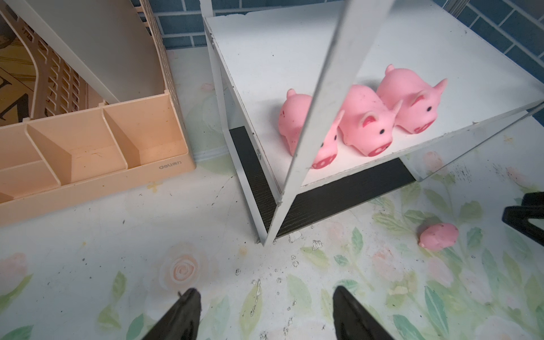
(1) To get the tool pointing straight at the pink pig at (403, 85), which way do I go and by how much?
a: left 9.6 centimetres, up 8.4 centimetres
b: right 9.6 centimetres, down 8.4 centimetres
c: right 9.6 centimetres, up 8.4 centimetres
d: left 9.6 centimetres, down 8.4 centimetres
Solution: c
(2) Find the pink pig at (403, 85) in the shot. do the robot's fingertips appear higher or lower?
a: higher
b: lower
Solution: b
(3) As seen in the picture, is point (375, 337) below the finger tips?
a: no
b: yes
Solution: b
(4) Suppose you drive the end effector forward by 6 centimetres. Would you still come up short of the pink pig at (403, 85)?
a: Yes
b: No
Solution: a
